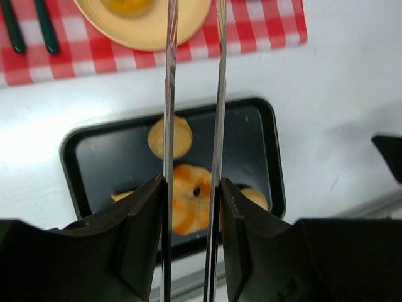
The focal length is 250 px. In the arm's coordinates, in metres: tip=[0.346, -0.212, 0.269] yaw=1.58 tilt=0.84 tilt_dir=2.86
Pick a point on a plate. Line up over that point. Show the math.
Plate: at (150, 32)
Where the gripper would land: (150, 151)
Error right in the picture ≈ 0.002 m
Error up in the picture ≈ 0.173 m
Picture right, in the arm's axes = (cos(yaw), sin(yaw)) = (cos(1.58), sin(1.58)) = (-0.009, 1.000)
Picture up, in the arm's axes = (-sin(yaw), cos(yaw)) = (-1.000, -0.009)
Move = error right × picture right + error up × picture up = 0.002 × (-0.009, 1.000) + 0.173 × (-1.000, -0.009) = (-0.173, 0.000) m
Goal = tip + move = (0.346, -0.212) + (-0.173, 0.000) = (0.173, -0.212) m
Length of the move = √((-0.173)² + 0.000²) = 0.173 m
Lined up before the move (within 0.02 m)? 0.173 ≥ 0.02, so no
